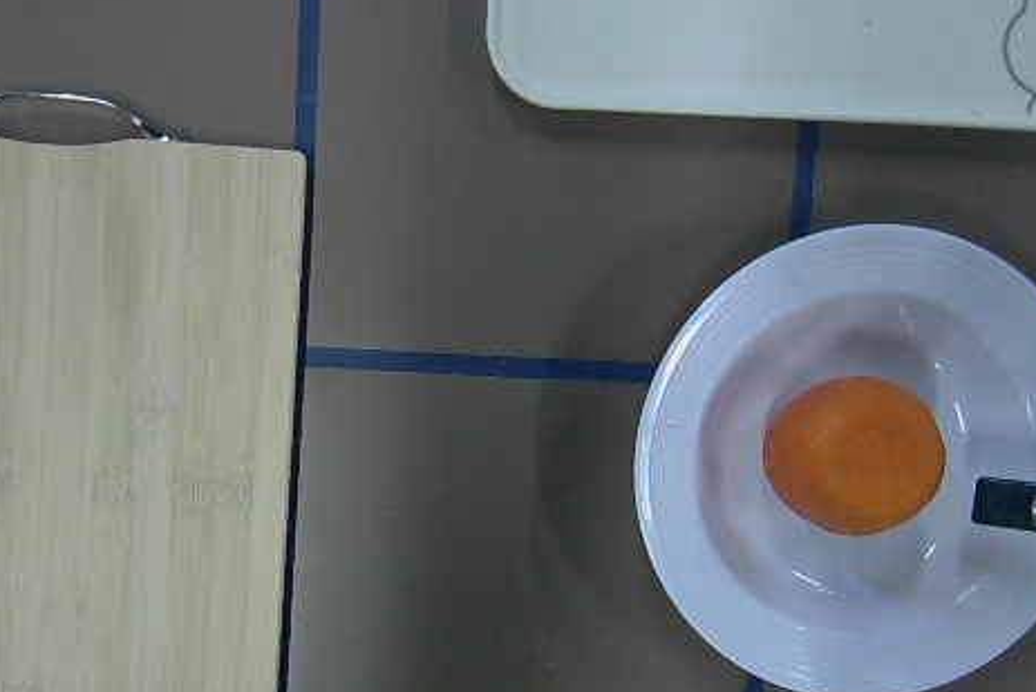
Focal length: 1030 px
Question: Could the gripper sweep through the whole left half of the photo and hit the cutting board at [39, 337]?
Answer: Yes.

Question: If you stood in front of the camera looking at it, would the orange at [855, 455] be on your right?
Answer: No.

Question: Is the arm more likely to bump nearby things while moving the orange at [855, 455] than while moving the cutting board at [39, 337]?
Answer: No.

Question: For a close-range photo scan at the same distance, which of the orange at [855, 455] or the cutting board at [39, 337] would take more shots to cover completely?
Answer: The cutting board.

